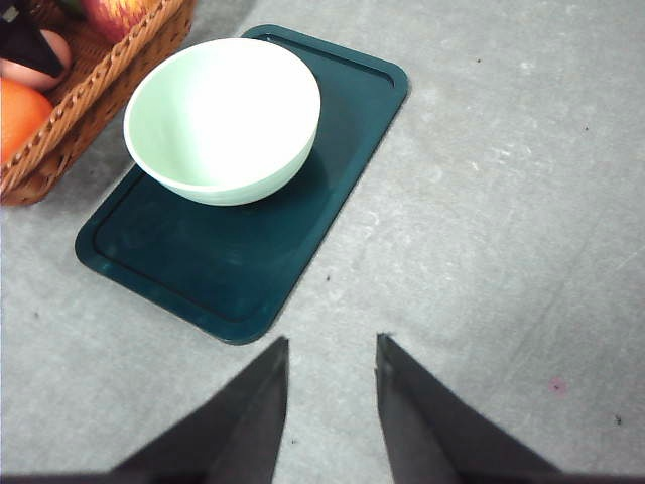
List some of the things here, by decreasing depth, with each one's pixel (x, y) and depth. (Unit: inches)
1. brown egg: [34, 79], 14.5 in
2. light green bowl: [225, 122], 14.1 in
3. orange fruit: [23, 109], 12.9 in
4. brown wicker basket: [103, 76], 12.9 in
5. dark green tray: [228, 271], 12.7 in

